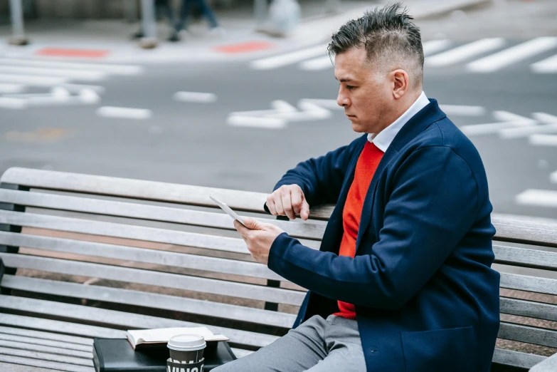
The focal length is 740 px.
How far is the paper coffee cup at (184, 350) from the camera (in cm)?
263.9
